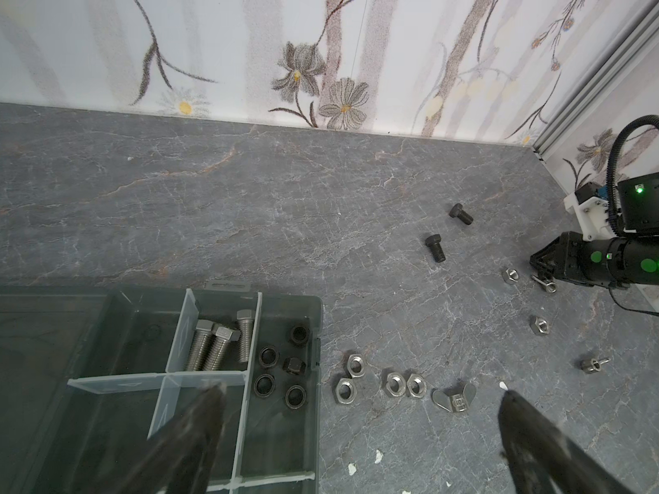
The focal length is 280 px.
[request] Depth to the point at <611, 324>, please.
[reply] 16.9 in.
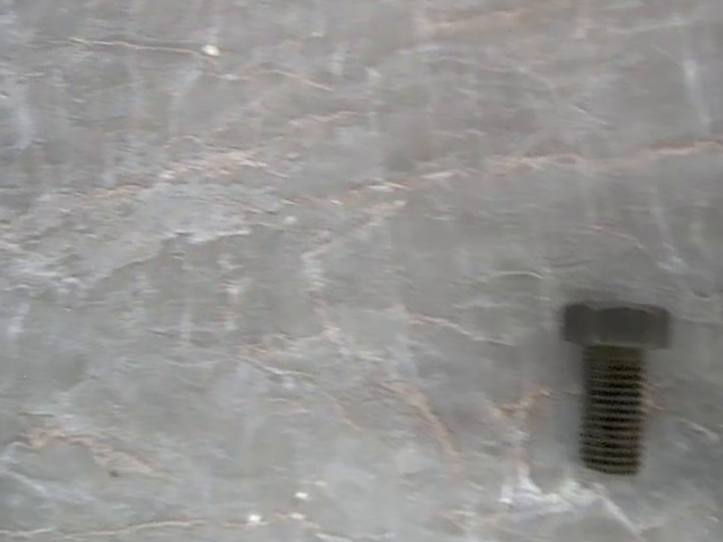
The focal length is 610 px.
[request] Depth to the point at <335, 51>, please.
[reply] 8.1 in.
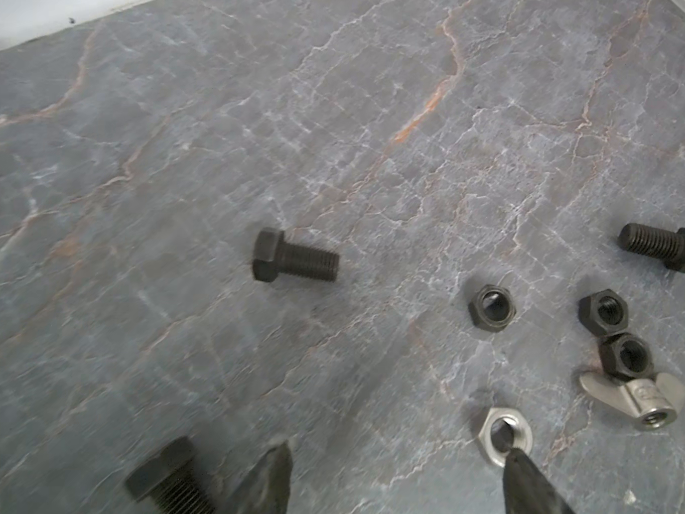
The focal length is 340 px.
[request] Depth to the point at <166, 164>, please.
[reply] 8.6 in.
